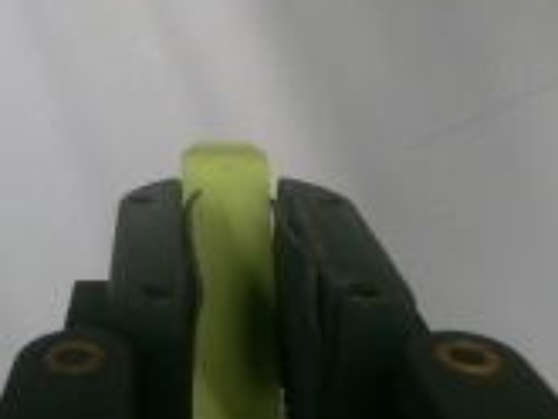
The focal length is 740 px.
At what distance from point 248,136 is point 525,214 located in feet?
0.371

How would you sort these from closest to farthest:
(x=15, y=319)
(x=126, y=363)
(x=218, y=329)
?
(x=126, y=363) → (x=218, y=329) → (x=15, y=319)

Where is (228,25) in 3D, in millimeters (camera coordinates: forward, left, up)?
(303, 22, 75)

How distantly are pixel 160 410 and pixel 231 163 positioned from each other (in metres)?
0.040

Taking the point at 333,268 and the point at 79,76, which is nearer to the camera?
the point at 333,268

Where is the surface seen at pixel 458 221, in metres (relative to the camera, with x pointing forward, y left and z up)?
(0.304, -0.069, -0.005)

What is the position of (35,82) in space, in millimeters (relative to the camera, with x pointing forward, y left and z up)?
(295, 101, 53)

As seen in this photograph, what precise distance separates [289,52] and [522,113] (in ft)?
0.313

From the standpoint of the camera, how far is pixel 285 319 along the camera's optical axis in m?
0.094

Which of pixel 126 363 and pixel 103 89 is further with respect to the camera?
pixel 103 89

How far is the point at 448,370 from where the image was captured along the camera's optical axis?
74mm

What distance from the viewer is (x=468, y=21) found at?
310 millimetres

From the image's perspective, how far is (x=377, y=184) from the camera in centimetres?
30.3

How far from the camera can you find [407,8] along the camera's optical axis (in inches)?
12.16

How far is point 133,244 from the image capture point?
9.0 centimetres

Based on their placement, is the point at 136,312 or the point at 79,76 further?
the point at 79,76

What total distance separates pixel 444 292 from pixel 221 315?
0.703 feet

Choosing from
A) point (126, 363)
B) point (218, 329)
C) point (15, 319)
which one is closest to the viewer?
point (126, 363)

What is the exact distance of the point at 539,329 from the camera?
11.90 inches

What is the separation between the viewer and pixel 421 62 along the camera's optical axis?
1.009 ft

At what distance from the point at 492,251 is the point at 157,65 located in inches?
6.01

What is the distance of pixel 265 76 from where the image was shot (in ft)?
0.993

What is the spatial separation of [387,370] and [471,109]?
24.3cm
